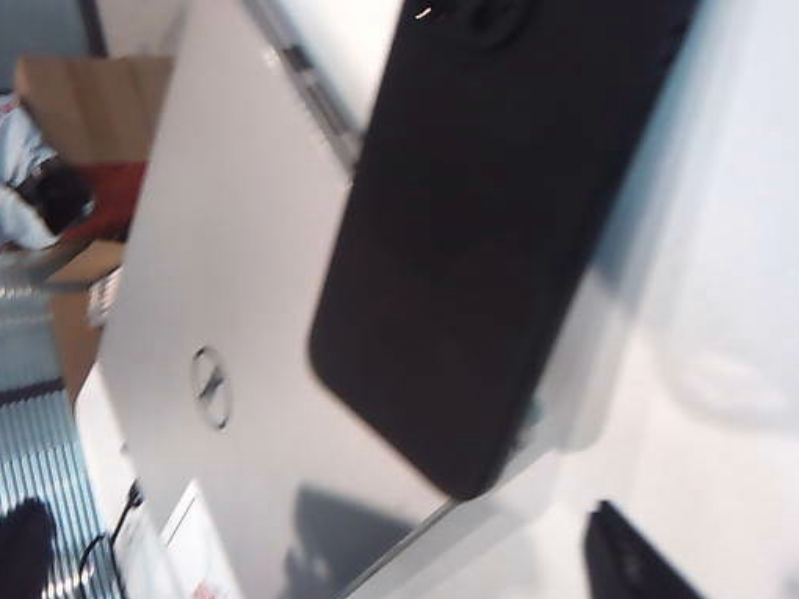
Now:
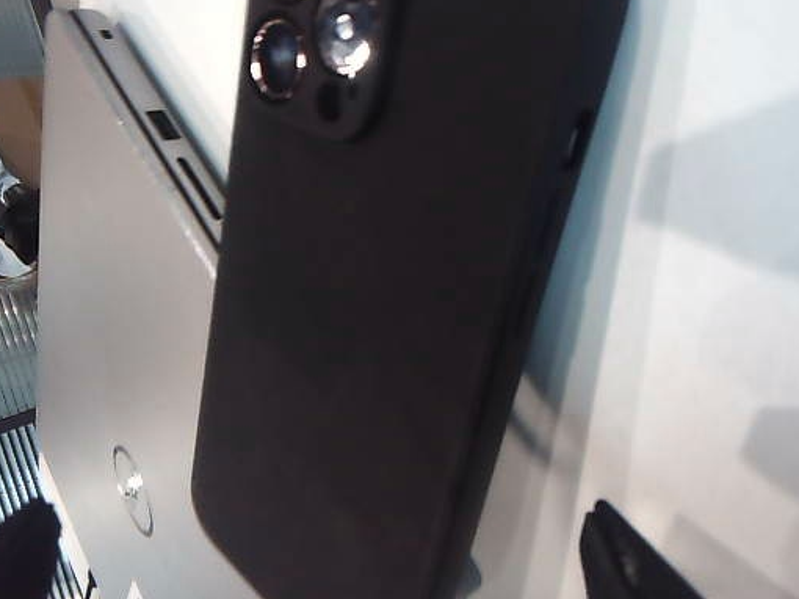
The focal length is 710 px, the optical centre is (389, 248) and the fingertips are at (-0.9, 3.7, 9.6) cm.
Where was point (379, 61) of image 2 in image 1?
out of view
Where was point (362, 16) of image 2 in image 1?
out of view
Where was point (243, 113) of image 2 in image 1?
[400, 31]
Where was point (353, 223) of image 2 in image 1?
[488, 111]
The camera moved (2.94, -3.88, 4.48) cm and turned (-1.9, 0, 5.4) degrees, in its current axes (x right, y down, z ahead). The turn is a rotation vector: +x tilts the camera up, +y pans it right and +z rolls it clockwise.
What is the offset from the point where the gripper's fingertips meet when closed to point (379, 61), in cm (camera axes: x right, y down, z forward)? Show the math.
Match in image 1: out of view, so can't triangulate
Estimated depth ≈ 12.6 cm
Right of the camera = (x - centre x) * depth / focal length = (379 - 389) * 12.6 / 710 = -0.2 cm
Down from the camera = (y - centre y) * depth / focal length = (61 - 248) * 12.6 / 710 = -3.3 cm
Offset = (right, down, depth) - fingertips = (-0.2, -3.3, 12.6) - (-0.9, 3.7, 9.6) = (0.7, -7.0, 3.0) cm
Between the fingers? no
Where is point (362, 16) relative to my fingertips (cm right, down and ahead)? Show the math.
Match in image 1: out of view, so can't triangulate
Estimated depth ≈ 12.7 cm
Right of the camera = (x - centre x) * depth / focal length = (362 - 389) * 12.7 / 710 = -0.5 cm
Down from the camera = (y - centre y) * depth / focal length = (16 - 248) * 12.7 / 710 = -4.1 cm
Offset = (right, down, depth) - fingertips = (-0.5, -4.1, 12.7) - (-0.9, 3.7, 9.6) = (0.4, -7.8, 3.1) cm
Between the fingers? no
